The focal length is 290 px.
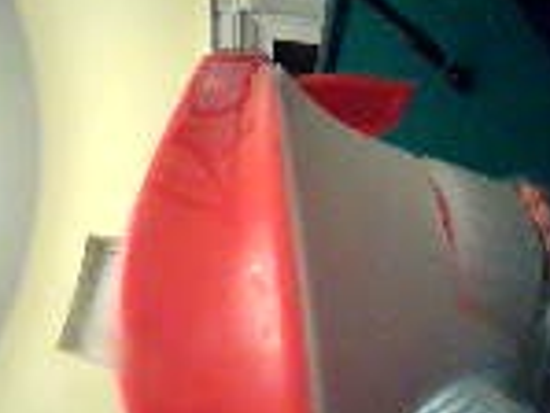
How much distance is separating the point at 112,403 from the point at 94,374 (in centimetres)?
41.2

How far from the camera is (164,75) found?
264.1 cm

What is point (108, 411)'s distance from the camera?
1.910 m

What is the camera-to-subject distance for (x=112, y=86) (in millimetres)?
2645

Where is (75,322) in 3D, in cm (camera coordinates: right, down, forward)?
(-222.0, 133.2, 253.5)

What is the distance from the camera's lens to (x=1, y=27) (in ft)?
6.653

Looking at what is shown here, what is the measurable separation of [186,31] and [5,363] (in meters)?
4.145

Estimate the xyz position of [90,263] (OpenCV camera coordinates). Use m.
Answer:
(-2.197, 0.659, 2.918)

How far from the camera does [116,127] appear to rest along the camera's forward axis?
108.55 inches

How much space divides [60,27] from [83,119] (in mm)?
1150

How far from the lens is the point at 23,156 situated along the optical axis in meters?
2.591

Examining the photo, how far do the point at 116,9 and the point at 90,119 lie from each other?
1.255m

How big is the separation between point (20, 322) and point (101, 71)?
3222 millimetres

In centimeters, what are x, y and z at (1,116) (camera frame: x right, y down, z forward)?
(-296.1, -127.3, 225.7)

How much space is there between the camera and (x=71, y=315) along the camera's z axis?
254.2cm

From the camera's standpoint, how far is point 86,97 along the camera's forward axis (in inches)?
104.55

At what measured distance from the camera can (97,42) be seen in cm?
247.1

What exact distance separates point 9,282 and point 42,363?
1.203 meters
